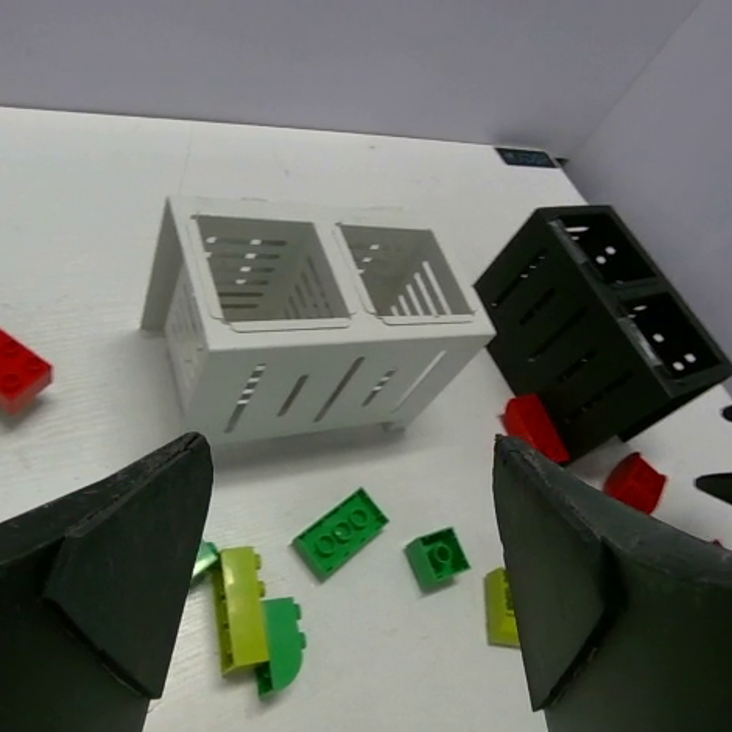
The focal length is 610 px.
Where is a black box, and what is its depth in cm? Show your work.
Location: (598, 335)
Edges: (511, 385), (660, 273)
Span in the image = sqrt((660 - 511)**2 + (385 - 273)**2) = 186 px
Real span ~ 16.1 cm
Distance = focal length * real span / span in the image = 610 * 16.1 / 186 = 52.8 cm
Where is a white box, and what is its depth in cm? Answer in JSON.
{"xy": [295, 343], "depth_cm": 32.2}
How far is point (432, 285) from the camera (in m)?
0.430
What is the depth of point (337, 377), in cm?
37.0
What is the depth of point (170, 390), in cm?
42.3
